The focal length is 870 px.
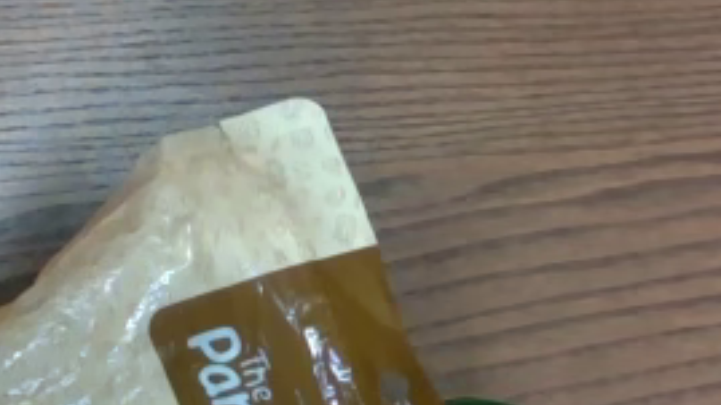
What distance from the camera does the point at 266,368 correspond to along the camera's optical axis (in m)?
0.206

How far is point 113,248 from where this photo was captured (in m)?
0.204

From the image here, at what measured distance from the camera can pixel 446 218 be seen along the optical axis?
0.988 ft

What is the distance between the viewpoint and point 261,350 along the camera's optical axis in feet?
0.674

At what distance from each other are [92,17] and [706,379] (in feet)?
0.804

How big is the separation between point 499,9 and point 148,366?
17.4 cm

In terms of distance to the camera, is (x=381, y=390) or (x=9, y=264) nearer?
(x=381, y=390)

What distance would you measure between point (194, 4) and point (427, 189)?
98 millimetres

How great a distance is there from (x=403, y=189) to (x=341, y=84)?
40 millimetres

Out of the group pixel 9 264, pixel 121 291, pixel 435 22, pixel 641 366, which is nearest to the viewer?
pixel 121 291

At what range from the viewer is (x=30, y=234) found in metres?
0.260

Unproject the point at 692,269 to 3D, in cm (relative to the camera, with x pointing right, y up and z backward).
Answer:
(11.3, -2.4, -32.8)

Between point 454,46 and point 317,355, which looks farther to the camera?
point 454,46

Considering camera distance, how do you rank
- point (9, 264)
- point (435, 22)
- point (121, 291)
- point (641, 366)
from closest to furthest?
point (121, 291)
point (9, 264)
point (435, 22)
point (641, 366)

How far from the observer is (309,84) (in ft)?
0.944

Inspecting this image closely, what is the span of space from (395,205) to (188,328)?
0.351ft

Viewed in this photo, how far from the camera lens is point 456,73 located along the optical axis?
303 mm

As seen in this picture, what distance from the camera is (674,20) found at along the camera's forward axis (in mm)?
327

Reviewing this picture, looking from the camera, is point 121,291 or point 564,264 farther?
point 564,264

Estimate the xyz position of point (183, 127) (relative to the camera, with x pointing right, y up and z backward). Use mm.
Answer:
(-57, 24, -275)

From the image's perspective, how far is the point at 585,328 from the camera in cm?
31.6

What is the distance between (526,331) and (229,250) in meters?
0.139

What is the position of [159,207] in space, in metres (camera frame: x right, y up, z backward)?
(-0.049, -0.001, -0.205)
